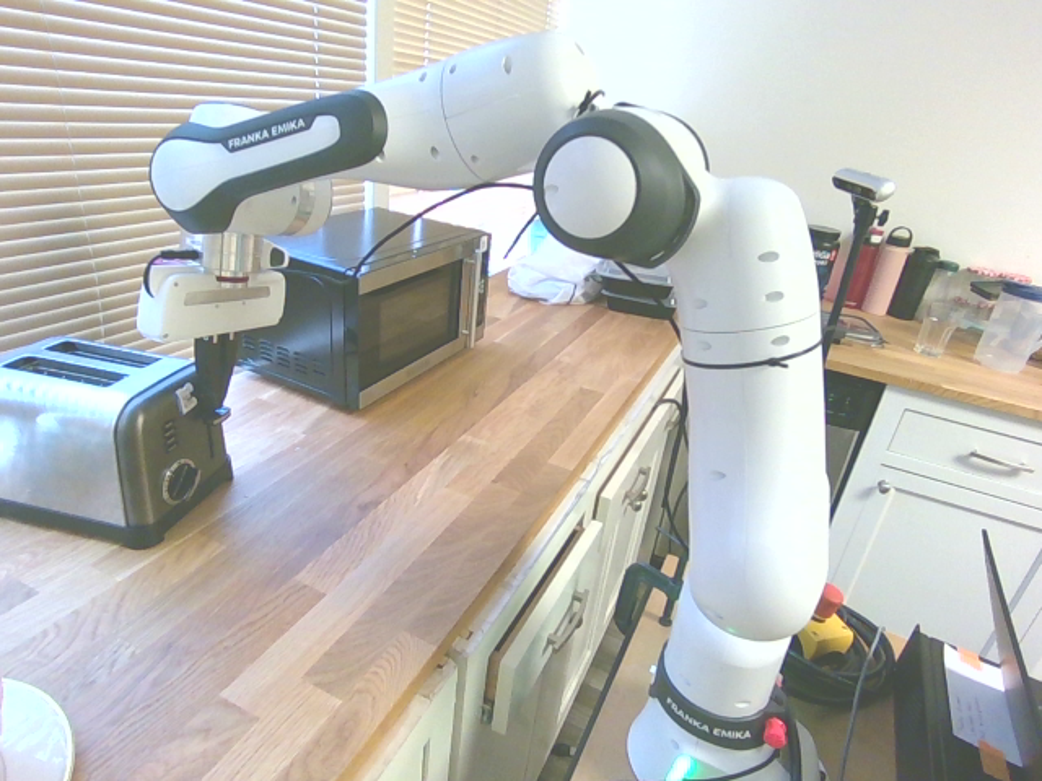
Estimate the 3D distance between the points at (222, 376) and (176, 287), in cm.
14.3
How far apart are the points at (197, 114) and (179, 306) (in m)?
0.204
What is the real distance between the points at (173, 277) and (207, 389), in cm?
16.3
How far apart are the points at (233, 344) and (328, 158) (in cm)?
35.2
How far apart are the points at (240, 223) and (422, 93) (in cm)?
23.0
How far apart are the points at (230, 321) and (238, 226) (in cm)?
17.8
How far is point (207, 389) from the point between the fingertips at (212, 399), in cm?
1.9
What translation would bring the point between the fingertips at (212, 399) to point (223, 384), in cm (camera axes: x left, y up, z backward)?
-1.6, 1.8, 0.4
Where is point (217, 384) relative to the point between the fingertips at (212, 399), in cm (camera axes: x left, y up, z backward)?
-1.3, 1.8, 1.5
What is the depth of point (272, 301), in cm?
82.6
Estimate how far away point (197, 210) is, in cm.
57.9
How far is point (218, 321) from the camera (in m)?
0.746
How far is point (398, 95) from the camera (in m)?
0.524
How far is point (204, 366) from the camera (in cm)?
76.8
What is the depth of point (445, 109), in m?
0.514
